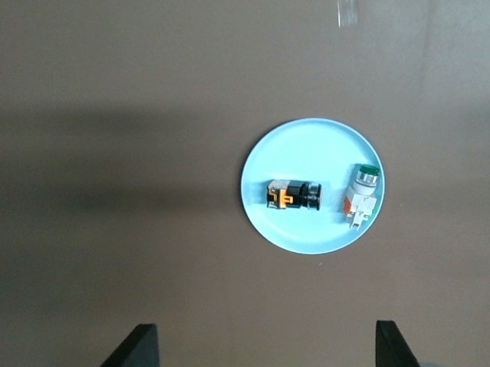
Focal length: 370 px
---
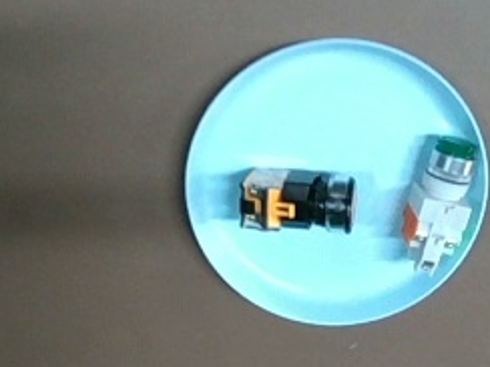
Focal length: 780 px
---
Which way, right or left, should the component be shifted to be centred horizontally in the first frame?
Left

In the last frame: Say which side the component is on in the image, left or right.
Right

